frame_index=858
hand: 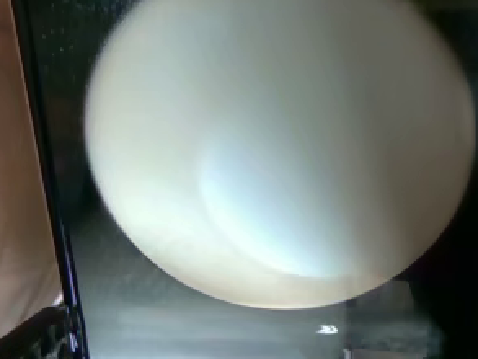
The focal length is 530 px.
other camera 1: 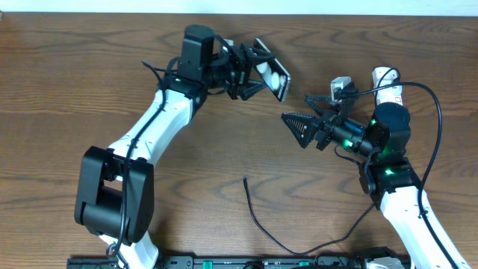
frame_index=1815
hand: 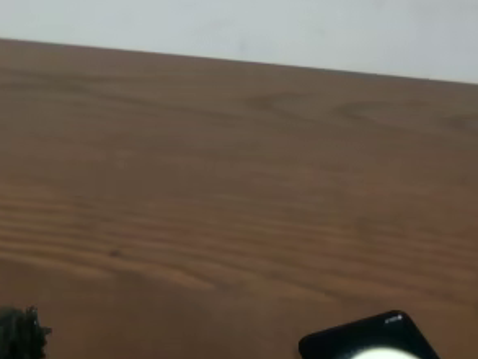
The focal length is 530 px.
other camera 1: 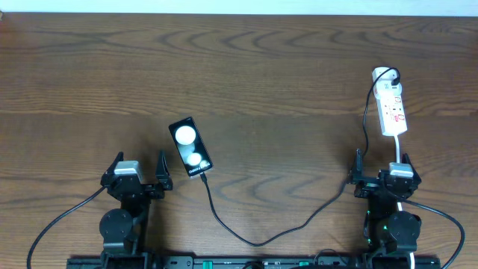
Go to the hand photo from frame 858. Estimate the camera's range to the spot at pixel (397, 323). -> about 0.089 metres
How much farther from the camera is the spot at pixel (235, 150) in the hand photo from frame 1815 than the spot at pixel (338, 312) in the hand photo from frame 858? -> 0.362 metres
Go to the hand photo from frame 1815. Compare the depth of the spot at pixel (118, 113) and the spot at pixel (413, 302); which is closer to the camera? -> the spot at pixel (413, 302)
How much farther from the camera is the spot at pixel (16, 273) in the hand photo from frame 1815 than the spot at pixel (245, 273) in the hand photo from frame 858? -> 0.244 metres
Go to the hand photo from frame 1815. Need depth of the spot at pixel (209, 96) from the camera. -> about 0.533 metres
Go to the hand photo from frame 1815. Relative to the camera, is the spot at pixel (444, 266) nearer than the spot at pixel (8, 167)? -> yep
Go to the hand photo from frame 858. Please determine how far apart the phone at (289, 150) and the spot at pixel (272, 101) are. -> about 0.008 metres
